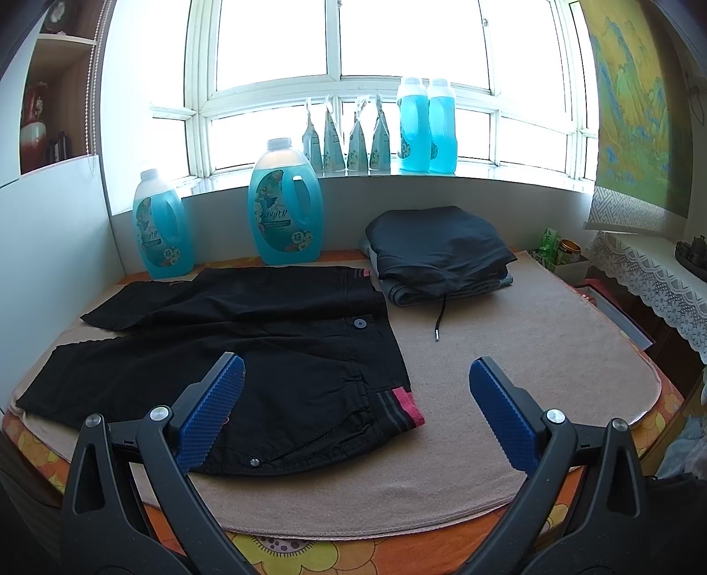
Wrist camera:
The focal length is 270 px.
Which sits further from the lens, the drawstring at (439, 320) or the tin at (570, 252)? tin
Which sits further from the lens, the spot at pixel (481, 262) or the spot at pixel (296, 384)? spot at pixel (481, 262)
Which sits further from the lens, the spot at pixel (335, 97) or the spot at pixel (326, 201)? spot at pixel (335, 97)
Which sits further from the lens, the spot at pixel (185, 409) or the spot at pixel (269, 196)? spot at pixel (269, 196)
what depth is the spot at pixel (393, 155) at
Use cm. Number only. 79.2
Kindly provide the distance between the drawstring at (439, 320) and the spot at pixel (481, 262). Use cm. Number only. 12.6
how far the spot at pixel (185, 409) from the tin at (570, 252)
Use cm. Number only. 83.6
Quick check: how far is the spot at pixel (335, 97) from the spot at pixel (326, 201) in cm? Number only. 84.1
